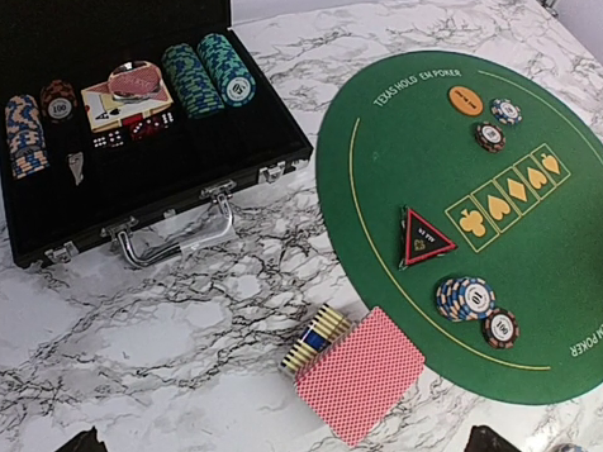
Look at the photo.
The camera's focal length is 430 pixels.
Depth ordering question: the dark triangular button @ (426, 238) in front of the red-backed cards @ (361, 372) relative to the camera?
no

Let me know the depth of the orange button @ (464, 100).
around 522 millimetres

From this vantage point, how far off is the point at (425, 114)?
around 499 millimetres

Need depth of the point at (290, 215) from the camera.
around 407 millimetres

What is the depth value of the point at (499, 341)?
around 370 millimetres

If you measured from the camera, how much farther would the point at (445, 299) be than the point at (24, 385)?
around 84 millimetres

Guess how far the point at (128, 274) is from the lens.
around 357 millimetres

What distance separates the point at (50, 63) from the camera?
around 383 millimetres

